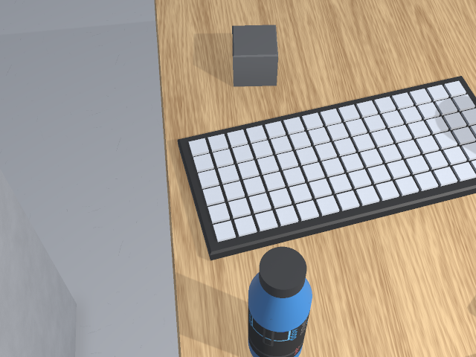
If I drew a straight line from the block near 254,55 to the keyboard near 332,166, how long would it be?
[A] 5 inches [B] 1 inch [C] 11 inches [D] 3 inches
A
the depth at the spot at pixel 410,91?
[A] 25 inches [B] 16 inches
A
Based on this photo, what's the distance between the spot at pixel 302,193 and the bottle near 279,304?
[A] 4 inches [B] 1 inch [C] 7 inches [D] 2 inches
C
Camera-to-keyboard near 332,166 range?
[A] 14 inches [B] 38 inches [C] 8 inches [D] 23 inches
D
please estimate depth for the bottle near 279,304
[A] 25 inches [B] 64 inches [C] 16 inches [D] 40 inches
C
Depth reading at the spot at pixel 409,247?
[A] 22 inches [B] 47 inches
A
